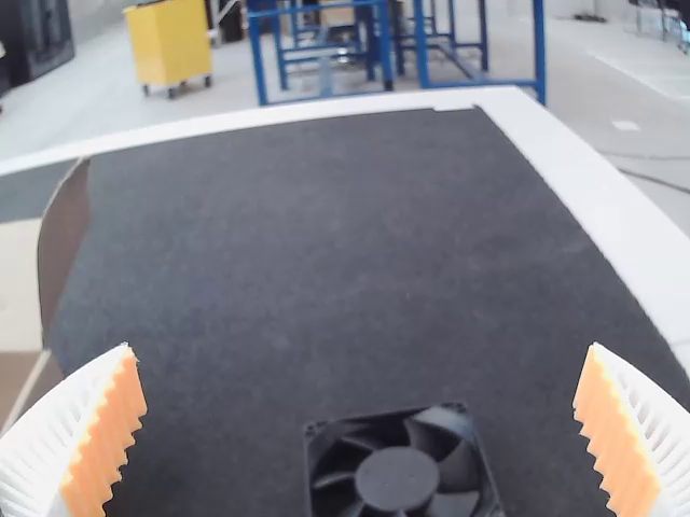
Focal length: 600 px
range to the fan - 29.3 cm.
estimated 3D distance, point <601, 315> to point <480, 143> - 39.9 cm.
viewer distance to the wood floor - Not found.
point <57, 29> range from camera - 567.8 cm.
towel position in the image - No towel in this image.
